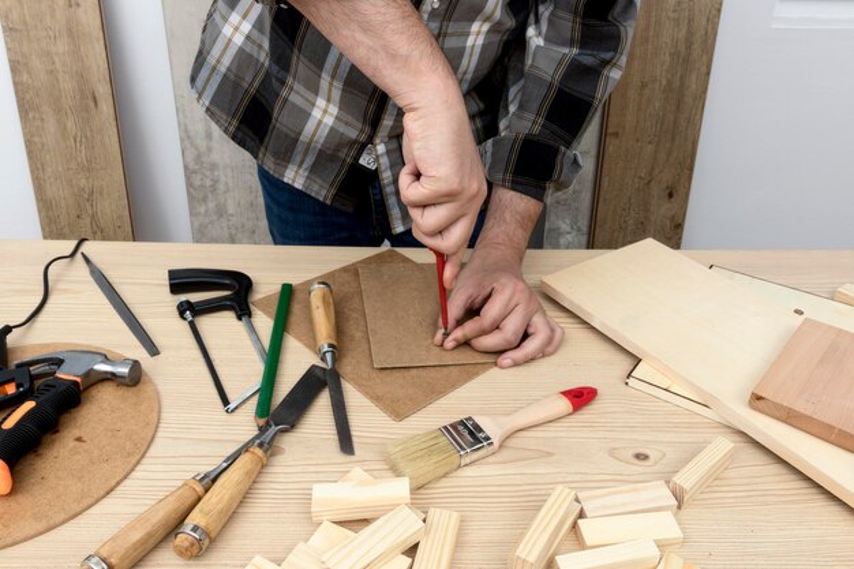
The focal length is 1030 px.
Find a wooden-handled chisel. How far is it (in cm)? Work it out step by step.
Location: (330, 358)
Edges: (317, 281), (347, 453)
Apparent span = √((347 - 317)² + (453 - 281)²) = 175 px
Real span ≈ 17.0 cm
Depth = focal length × real span / apparent span = 1030 × 17.0 / 175 = 100.1 cm
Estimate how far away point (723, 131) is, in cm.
190.7
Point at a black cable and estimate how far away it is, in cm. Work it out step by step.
Location: (47, 285)
Edges: (7, 334), (83, 238)
Apparent span = √((83 - 7)² + (334 - 238)²) = 122 px
Real span ≈ 13.1 cm
Depth = focal length × real span / apparent span = 1030 × 13.1 / 122 = 110.6 cm
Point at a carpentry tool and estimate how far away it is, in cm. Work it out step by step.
Location: (476, 437)
Edges: (392, 467), (596, 390)
Apparent span = √((596 - 392)² + (467 - 390)²) = 218 px
Real span ≈ 18.6 cm
Depth = focal length × real span / apparent span = 1030 × 18.6 / 218 = 87.9 cm
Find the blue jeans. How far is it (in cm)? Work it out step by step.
Location: (329, 219)
Edges: (263, 205), (474, 243)
Apparent span = √((474 - 263)² + (243 - 205)²) = 214 px
Real span ≈ 28.8 cm
Depth = focal length × real span / apparent span = 1030 × 28.8 / 214 = 138.6 cm
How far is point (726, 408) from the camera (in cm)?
92.3
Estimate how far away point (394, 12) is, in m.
0.865
